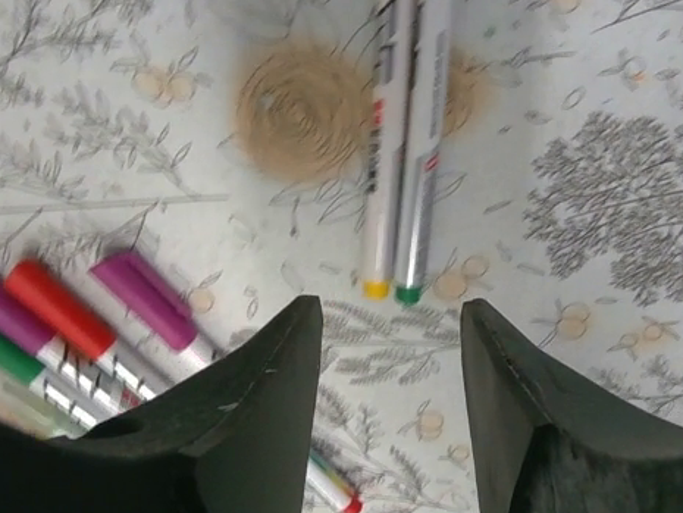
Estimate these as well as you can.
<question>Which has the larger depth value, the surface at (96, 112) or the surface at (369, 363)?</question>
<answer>The surface at (369, 363).</answer>
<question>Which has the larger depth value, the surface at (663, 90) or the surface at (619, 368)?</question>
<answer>The surface at (619, 368).</answer>
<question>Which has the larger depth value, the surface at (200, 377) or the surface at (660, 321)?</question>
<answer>The surface at (660, 321).</answer>
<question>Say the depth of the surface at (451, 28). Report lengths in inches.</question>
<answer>7.3 inches.</answer>
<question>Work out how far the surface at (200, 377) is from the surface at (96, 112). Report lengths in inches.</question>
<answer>5.4 inches.</answer>
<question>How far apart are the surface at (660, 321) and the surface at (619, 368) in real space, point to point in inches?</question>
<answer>0.9 inches.</answer>
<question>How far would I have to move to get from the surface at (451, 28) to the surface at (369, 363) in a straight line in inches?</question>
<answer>4.8 inches.</answer>
